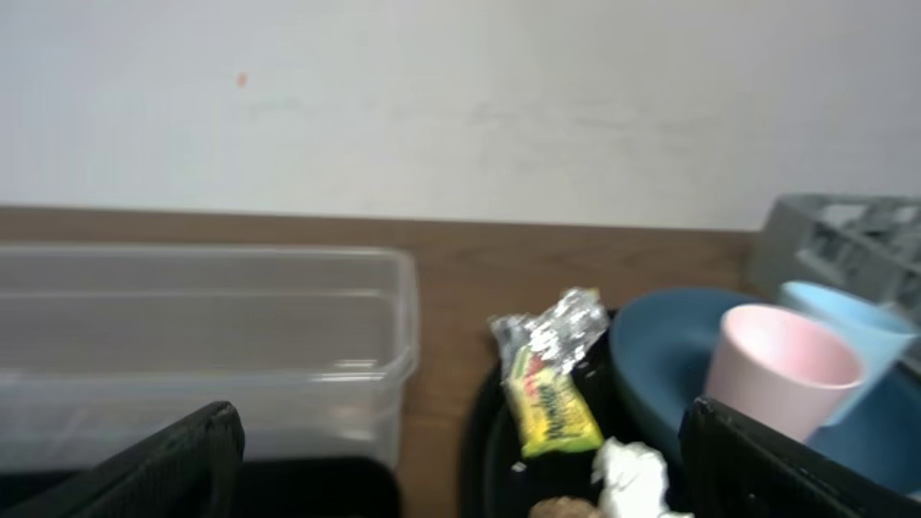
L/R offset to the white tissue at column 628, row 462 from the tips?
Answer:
9 centimetres right.
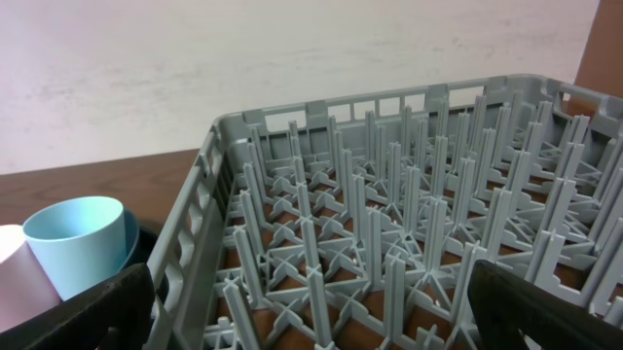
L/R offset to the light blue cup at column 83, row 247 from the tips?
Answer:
19 centimetres left.
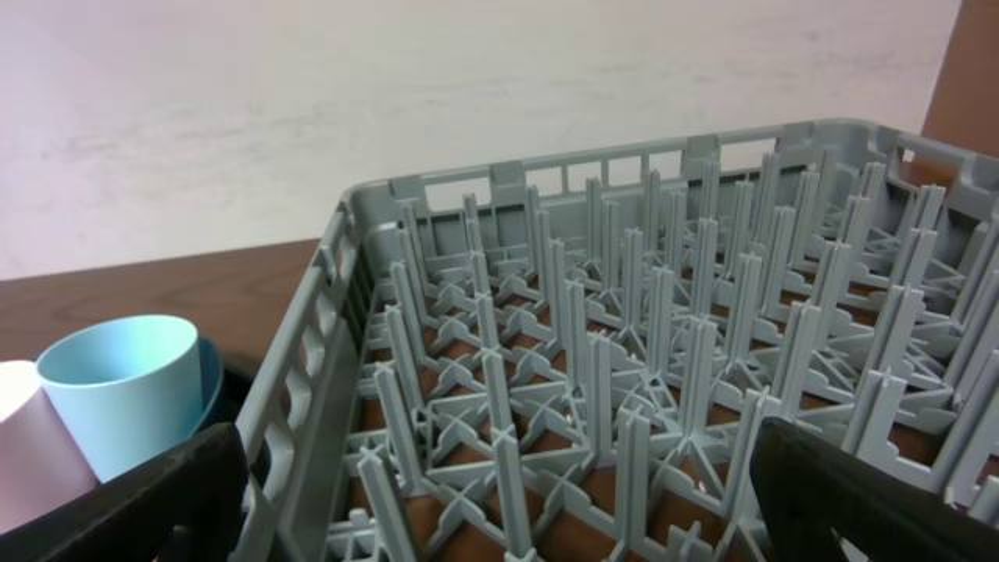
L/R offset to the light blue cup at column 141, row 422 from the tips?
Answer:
19 centimetres left.
